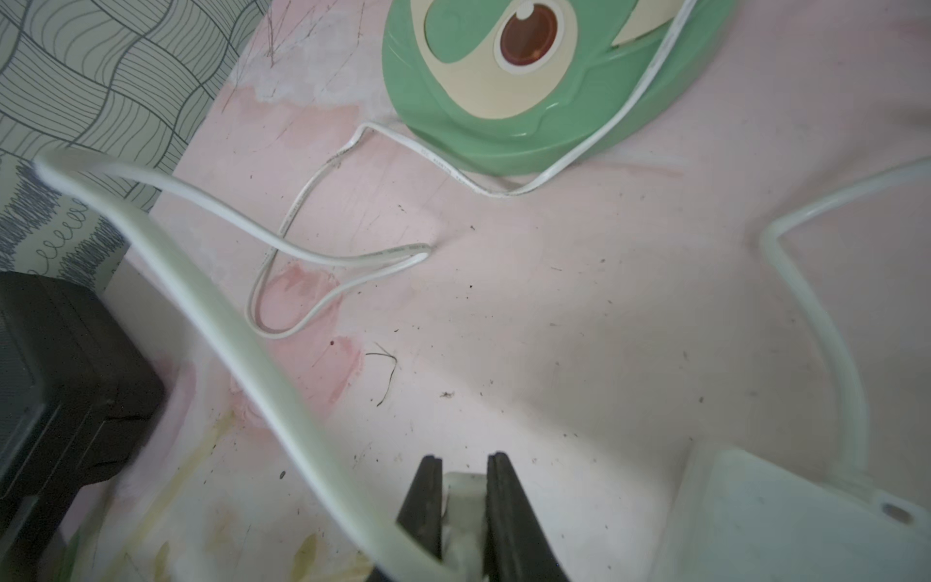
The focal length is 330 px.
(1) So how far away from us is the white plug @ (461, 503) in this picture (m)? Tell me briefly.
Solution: The white plug @ (461, 503) lies at roughly 0.076 m from the camera.
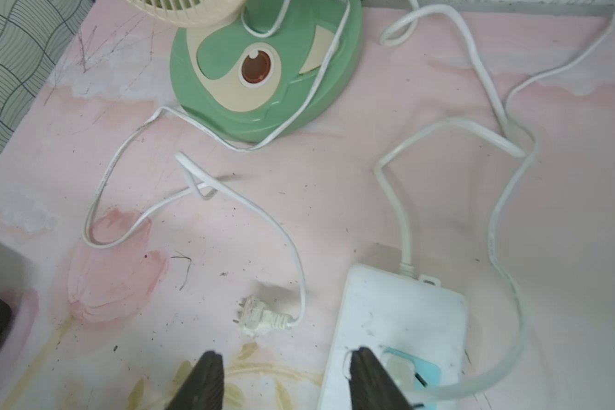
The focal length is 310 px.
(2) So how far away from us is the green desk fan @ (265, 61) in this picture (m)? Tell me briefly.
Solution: The green desk fan @ (265, 61) lies at roughly 0.298 m from the camera.
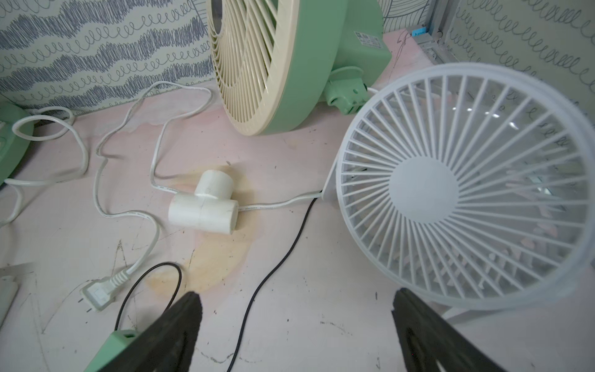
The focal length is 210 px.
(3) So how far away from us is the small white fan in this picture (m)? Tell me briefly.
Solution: The small white fan lies at roughly 0.105 m from the camera.
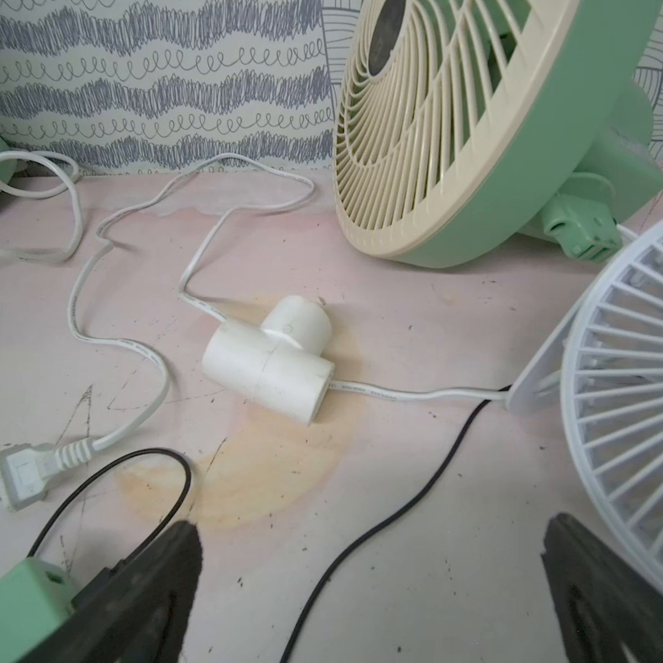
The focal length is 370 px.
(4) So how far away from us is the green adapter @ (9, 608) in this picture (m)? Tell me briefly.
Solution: The green adapter @ (9, 608) lies at roughly 0.134 m from the camera.
